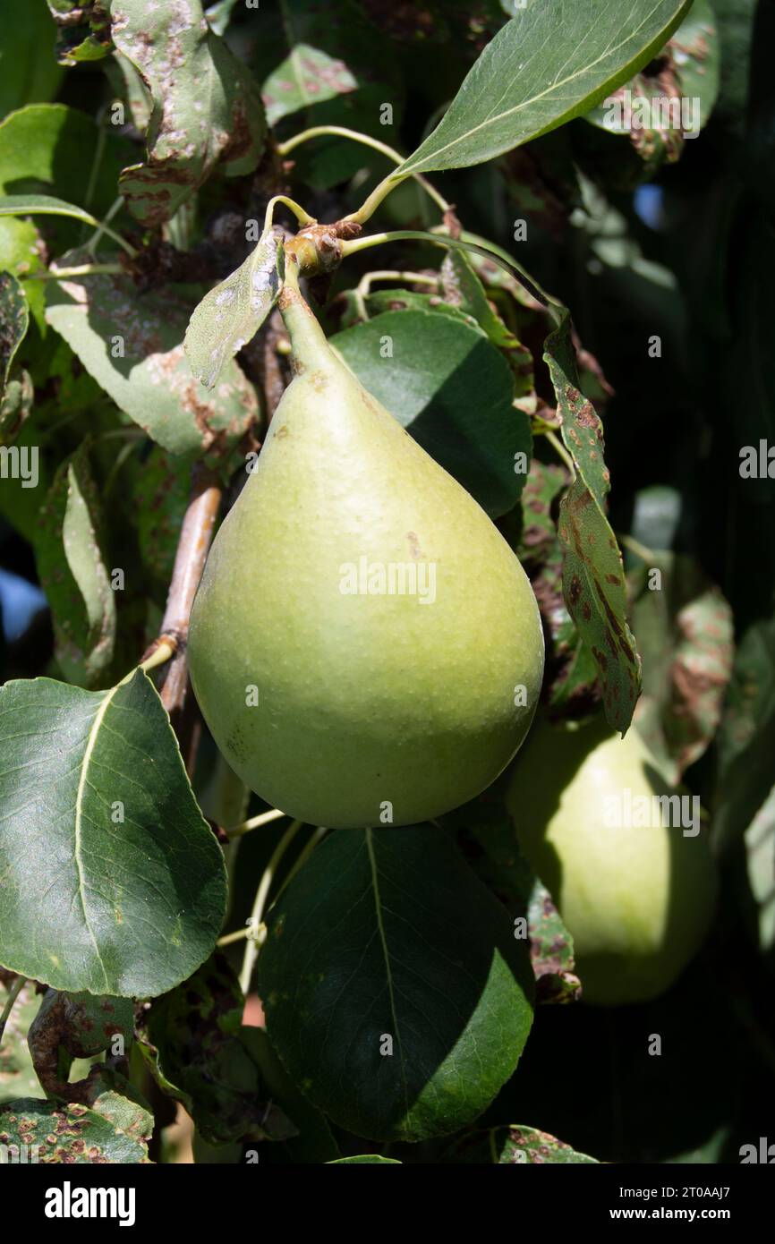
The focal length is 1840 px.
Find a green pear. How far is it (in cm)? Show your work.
Pixel: (361, 613)
Endpoints: (290, 285), (398, 822)
Size in the image = √((398 - 290)² + (822 - 285)²) = 548 px
Real size ≈ 10.4 cm
Depth = focal length · real size / size in the image = 1840 · 10.4 / 548 = 34.9 cm
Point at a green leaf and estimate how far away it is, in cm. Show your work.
Pixel: (592, 540)
Endpoints: (562, 316), (622, 730)
Size in the image = √((622 - 562)² + (730 - 316)²) = 418 px
Real size ≈ 8.2 cm
Depth = focal length · real size / size in the image = 1840 · 8.2 / 418 = 36.1 cm
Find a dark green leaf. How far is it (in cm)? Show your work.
Pixel: (393, 983)
Endpoints: (359, 831), (428, 1135)
Size in the image = √((428 - 359)² + (1135 - 831)²) = 312 px
Real size ≈ 6.7 cm
Depth = focal length · real size / size in the image = 1840 · 6.7 / 312 = 39.5 cm
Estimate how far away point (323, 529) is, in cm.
34.5
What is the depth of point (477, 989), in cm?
39.1
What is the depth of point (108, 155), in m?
0.48
